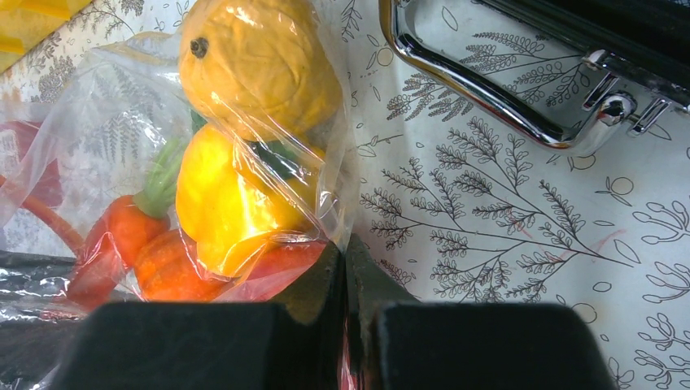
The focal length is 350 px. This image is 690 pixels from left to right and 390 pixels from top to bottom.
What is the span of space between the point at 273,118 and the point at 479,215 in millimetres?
103

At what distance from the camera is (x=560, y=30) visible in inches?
4.38

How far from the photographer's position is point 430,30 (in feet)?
0.541

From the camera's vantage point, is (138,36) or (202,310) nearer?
(202,310)

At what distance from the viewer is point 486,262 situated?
0.165m

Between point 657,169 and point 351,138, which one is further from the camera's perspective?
point 351,138

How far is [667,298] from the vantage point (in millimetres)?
131

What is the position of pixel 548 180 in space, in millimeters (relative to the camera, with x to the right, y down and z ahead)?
(84, -8, 147)

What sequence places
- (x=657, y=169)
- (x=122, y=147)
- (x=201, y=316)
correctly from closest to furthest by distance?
(x=201, y=316)
(x=657, y=169)
(x=122, y=147)

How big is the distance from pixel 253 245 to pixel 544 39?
0.153 metres

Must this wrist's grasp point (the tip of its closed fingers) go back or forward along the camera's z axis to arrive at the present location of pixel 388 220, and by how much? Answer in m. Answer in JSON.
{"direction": "forward", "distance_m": 0.041}

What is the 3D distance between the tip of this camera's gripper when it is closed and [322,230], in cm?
1.8

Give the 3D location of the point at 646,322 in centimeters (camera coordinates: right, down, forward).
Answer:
(11.6, 4.8, 13.6)

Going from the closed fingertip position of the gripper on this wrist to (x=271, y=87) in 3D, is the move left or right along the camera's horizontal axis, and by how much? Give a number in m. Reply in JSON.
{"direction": "left", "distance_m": 0.031}

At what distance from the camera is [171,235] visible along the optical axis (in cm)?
21.5

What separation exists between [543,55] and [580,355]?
0.146 m

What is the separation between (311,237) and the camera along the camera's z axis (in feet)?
0.536

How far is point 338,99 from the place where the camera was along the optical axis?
16.7 cm

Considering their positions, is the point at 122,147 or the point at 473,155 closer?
the point at 473,155

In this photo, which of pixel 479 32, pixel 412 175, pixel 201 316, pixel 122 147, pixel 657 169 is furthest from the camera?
pixel 122 147

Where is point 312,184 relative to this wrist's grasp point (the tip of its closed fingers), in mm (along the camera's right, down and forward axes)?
(-16, -25, 13)

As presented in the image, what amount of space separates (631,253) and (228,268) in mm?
174

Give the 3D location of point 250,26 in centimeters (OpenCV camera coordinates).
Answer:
(-4.0, -7.0, 14.1)

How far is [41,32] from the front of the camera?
371 millimetres

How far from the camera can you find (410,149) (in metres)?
0.178

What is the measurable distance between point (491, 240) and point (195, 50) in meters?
0.151

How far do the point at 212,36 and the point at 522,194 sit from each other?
0.478 feet
